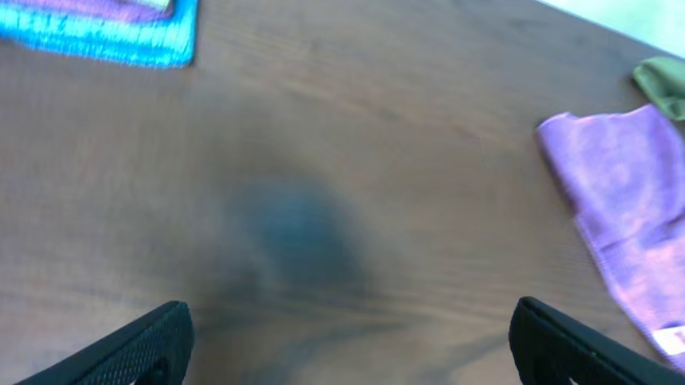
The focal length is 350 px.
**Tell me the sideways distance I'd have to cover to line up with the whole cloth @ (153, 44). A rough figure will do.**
Left: 14 cm.

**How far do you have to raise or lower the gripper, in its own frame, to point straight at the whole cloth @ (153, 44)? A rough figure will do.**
Up: 6 cm.

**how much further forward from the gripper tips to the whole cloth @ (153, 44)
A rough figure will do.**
20 cm.

